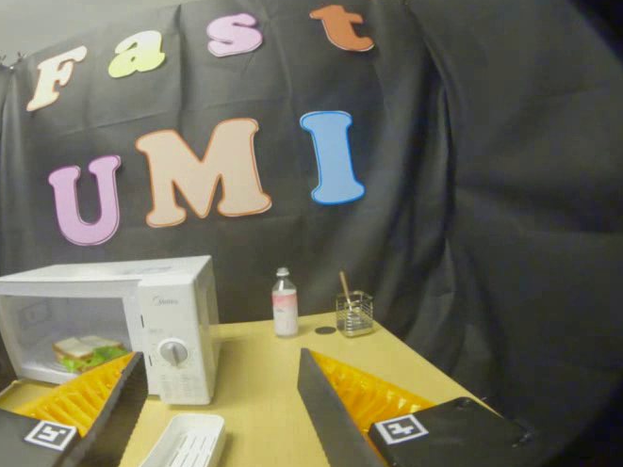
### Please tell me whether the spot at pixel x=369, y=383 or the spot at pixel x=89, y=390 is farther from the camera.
the spot at pixel x=369, y=383

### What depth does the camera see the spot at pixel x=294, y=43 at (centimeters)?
84.0 centimetres

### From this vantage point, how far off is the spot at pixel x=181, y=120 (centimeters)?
79.4 centimetres

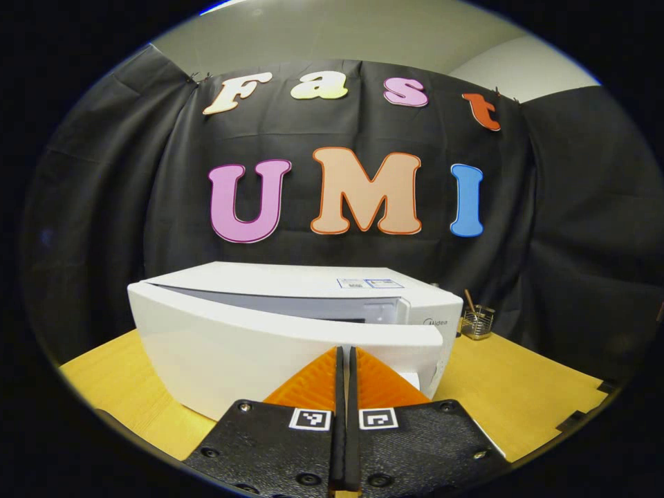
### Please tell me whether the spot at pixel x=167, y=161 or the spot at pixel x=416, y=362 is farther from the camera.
the spot at pixel x=167, y=161

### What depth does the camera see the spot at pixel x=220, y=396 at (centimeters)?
14.0 centimetres

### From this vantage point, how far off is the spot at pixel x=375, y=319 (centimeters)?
23.9 centimetres

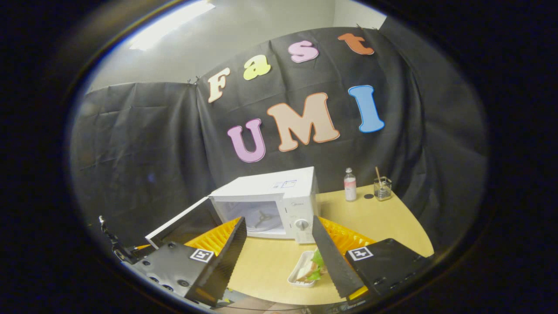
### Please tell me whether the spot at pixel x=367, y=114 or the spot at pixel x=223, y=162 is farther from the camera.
the spot at pixel x=223, y=162

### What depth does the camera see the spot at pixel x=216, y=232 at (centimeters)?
10.5 centimetres

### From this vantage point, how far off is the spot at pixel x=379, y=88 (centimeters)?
54.7 centimetres

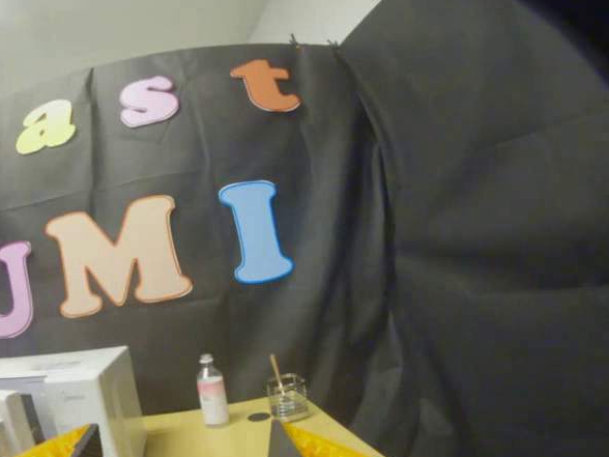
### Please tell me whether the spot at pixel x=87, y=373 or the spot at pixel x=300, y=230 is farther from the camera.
the spot at pixel x=300, y=230

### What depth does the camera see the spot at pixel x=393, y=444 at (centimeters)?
81.1 centimetres

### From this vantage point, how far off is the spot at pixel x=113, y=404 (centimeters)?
34.3 centimetres

